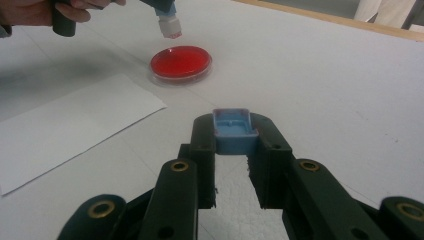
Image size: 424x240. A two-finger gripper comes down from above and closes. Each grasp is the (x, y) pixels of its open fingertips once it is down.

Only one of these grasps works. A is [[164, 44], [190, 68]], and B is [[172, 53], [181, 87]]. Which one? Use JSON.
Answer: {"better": "B", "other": "finger_hits_object"}

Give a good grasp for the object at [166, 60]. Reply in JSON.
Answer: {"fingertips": [[147, 73], [215, 63]]}

